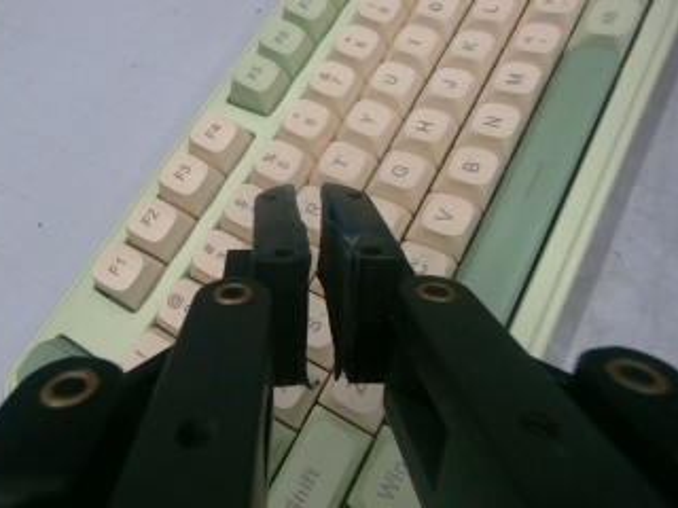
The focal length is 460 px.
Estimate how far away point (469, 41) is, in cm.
16.2
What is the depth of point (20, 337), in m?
0.191
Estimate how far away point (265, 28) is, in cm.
17.6
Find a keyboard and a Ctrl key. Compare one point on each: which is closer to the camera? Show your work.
Keyboard: at (450, 104), depth ≈ 15.4 cm
Ctrl key: at (316, 473), depth ≈ 11.7 cm
Comparison: 11.7 < 15.4
Closer: Ctrl key
